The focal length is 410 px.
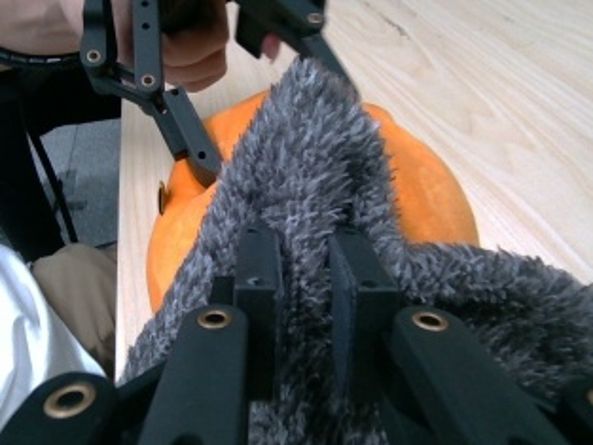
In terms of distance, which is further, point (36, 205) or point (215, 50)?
point (36, 205)

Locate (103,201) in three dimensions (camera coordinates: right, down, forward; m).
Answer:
(-0.649, -0.070, 1.323)

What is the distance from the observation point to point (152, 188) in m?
0.282

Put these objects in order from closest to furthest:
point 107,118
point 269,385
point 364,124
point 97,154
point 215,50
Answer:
point 269,385 → point 364,124 → point 215,50 → point 107,118 → point 97,154

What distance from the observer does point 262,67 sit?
1.234 feet

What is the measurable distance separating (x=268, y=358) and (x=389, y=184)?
5.9 cm

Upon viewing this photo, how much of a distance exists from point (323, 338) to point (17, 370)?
0.842 feet

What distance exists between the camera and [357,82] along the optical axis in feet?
1.101

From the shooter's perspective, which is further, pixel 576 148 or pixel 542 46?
pixel 542 46

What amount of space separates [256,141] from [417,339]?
0.210ft

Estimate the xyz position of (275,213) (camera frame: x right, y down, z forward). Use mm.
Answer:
(-5, -2, 101)

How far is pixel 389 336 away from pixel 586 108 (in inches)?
10.97

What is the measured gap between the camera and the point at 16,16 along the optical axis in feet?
0.911

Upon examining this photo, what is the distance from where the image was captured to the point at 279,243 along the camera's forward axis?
9.6cm

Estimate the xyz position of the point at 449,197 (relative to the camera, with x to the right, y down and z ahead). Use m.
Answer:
(0.050, -0.008, 0.141)

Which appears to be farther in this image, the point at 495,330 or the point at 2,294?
the point at 2,294

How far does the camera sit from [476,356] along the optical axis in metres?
0.063

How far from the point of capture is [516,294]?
9.7 centimetres

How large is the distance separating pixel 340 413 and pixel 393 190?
2.26 inches

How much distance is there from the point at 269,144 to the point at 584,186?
0.676 ft

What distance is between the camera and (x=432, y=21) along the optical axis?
0.386 m

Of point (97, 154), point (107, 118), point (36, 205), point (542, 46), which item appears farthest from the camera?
point (97, 154)

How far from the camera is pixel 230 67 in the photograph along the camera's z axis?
385 mm
